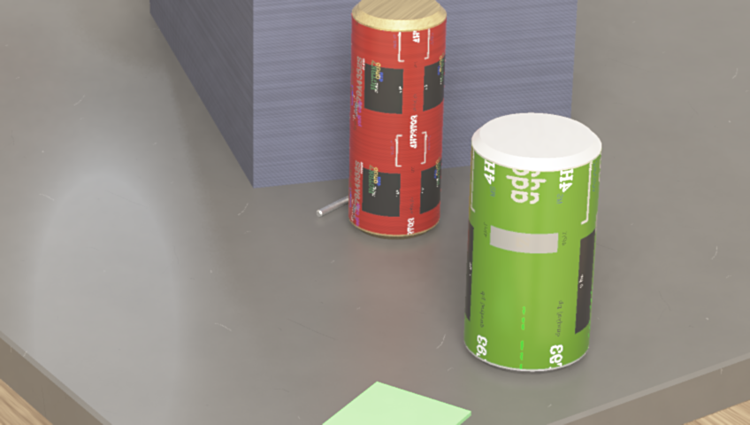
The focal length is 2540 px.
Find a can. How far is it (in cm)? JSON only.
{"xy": [531, 242], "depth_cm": 128.0}
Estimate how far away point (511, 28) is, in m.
1.52
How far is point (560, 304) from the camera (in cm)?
129.8
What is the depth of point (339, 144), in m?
1.52
